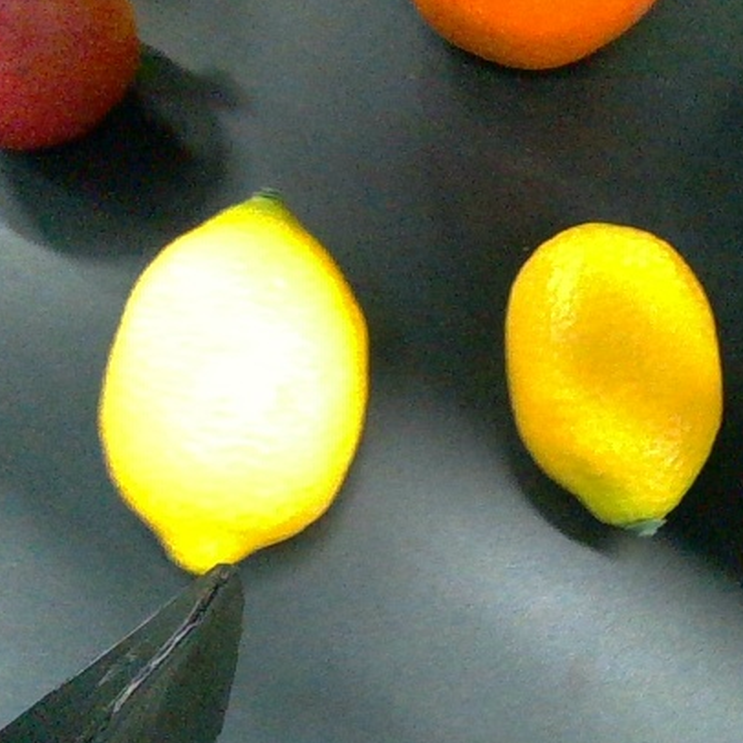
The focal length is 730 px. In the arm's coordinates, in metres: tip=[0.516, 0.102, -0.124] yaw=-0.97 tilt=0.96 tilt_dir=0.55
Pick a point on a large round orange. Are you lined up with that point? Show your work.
Large round orange: pixel (537, 26)
Spot straight below the gripper: (469, 674)
Error right in the picture ≈ 0.015 m
Error up in the picture ≈ 0.184 m
Picture right, in the arm's axes = (cos(yaw), sin(yaw)) = (cos(-0.97), sin(-0.97)) = (0.565, -0.825)
Picture up, in the arm's axes = (-sin(yaw), cos(yaw)) = (0.825, 0.565)
Move = error right × picture right + error up × picture up = 0.015 × (0.565, -0.825) + 0.184 × (0.825, 0.565) = (0.160, 0.092) m
Goal = tip + move = (0.516, 0.102) + (0.160, 0.092) = (0.676, 0.194) m
Length of the move = √(0.160² + 0.092²) = 0.185 m
Lined up (within 0.02 m)? 0.185 ≥ 0.02, so no
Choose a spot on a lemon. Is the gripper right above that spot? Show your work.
Lemon: pixel (236, 376)
Spot straight below the gripper: (469, 674)
Error right in the picture ≈ -0.056 m
Error up in the picture ≈ 0.054 m
Picture right, in the arm's axes = (cos(yaw), sin(yaw)) = (cos(-0.97), sin(-0.97)) = (0.565, -0.825)
Picture up, in the arm's axes = (-sin(yaw), cos(yaw)) = (0.825, 0.565)
Move = error right × picture right + error up × picture up = -0.056 × (0.565, -0.825) + 0.054 × (0.825, 0.565) = (0.013, 0.077) m
Goal = tip + move = (0.516, 0.102) + (0.013, 0.077) = (0.529, 0.179) m
Length of the move = √(0.013² + 0.077²) = 0.078 m
Lined up (within 0.02 m)? 0.078 ≥ 0.02, so no
